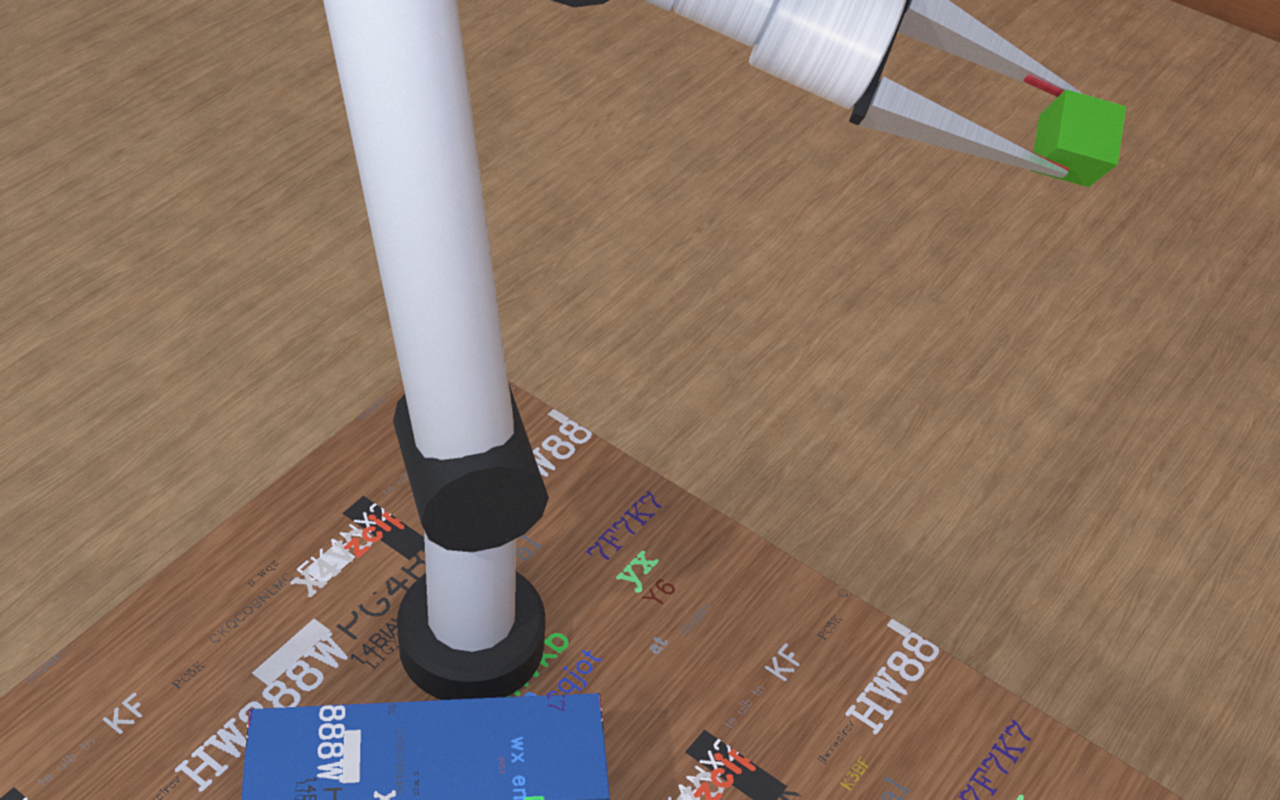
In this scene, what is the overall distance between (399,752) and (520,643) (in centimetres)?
12.7

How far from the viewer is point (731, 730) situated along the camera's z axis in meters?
1.010

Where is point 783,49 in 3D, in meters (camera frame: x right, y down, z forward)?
(0.075, -0.184, 0.830)

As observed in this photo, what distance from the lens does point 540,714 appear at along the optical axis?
92.5 centimetres

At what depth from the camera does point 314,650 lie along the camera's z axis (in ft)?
3.379

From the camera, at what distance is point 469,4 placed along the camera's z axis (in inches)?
106.58

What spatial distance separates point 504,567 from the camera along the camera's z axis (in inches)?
37.42

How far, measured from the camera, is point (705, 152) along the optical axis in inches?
97.33

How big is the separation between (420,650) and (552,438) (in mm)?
230

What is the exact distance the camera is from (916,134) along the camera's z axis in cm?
85.4

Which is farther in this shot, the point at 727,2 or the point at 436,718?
the point at 436,718

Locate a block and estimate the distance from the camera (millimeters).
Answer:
(1081, 136), 847 millimeters

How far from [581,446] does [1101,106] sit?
1.541 ft

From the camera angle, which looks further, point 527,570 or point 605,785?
point 527,570

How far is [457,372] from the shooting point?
31.91 inches

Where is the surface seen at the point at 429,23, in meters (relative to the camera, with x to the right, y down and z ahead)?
(-0.088, -0.157, 0.659)

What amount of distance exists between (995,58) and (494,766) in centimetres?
48.3

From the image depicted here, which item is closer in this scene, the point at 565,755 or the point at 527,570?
the point at 565,755
